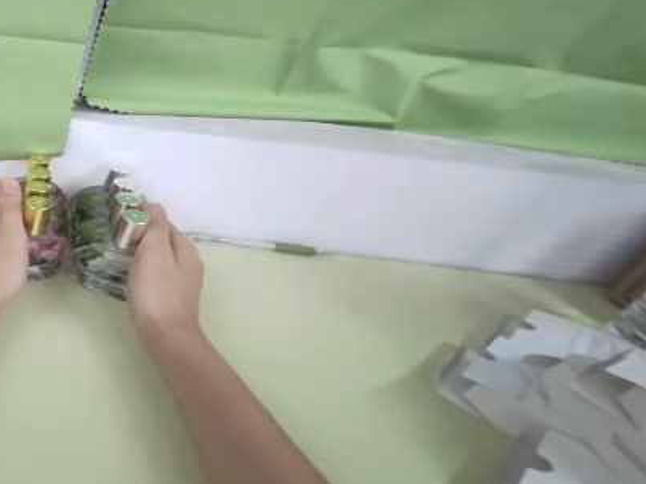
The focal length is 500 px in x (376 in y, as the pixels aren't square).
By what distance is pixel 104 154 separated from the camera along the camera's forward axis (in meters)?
0.45

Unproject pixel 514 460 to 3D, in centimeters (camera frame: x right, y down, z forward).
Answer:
(8.7, 15.8, 47.6)

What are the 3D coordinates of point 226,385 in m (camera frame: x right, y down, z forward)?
(-0.052, 0.109, 0.354)

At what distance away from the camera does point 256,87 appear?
564 millimetres

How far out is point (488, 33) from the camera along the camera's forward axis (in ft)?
2.01

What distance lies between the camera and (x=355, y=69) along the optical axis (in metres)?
0.59

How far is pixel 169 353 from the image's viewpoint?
36.9 centimetres

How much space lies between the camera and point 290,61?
55.4 centimetres

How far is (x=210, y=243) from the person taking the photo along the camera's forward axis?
56.2 centimetres

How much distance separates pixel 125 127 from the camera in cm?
44.0

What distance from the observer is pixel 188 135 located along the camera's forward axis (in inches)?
18.35
